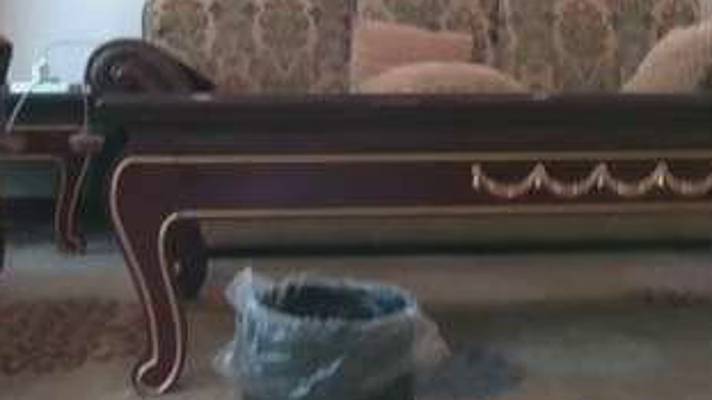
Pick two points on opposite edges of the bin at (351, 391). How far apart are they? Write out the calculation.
True size: about 21.1 cm
Edge pixels: (236, 388), (414, 393)
Size in the image = sqrt((414 - 236)^2 + (393 - 388)^2) = 178 px
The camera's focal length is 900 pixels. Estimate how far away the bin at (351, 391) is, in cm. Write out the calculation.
Depth = focal length * true size / size in the image = 900 * 21.1 / 178 = 106.7 cm
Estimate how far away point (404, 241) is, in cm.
276.0
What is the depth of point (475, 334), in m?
1.921
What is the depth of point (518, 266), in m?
2.642
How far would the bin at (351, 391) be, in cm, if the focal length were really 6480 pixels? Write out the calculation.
Depth = focal length * true size / size in the image = 6480 * 21.1 / 178 = 768.1 cm
